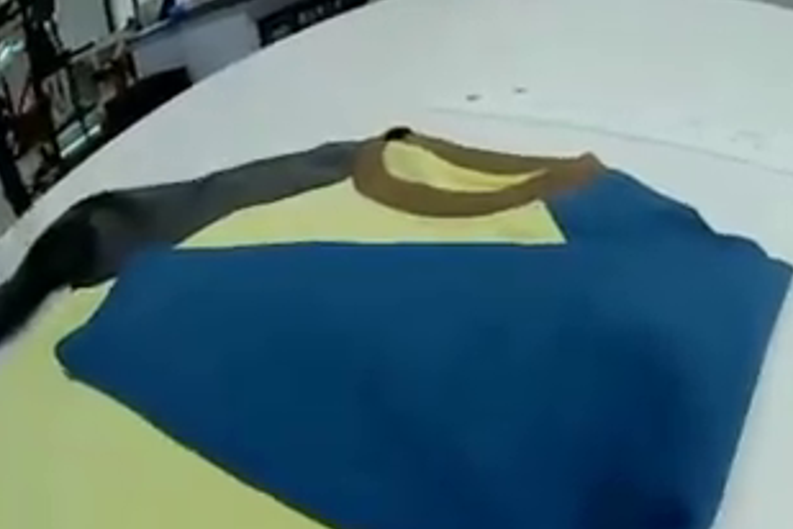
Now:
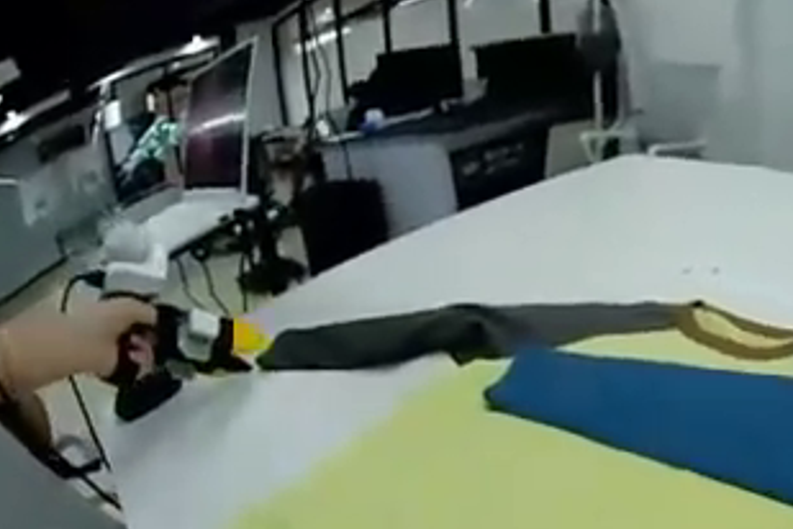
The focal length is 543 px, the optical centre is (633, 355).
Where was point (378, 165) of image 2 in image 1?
[186, 50]
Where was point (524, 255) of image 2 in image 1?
[249, 114]
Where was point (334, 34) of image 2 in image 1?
out of view
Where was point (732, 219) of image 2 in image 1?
[556, 30]
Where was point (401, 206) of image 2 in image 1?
hidden
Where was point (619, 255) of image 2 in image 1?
[374, 89]
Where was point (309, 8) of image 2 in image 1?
out of view
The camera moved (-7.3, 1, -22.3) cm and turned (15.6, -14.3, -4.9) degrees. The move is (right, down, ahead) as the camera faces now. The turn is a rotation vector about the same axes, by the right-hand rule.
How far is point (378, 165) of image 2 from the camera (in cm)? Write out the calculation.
In image 1: (186, 50)
Lens distortion: too large to triangulate
Estimated depth ≈ 228.2 cm
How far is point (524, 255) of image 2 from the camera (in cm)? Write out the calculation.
In image 1: (249, 114)
Lens distortion: too large to triangulate
Estimated depth ≈ 68.2 cm
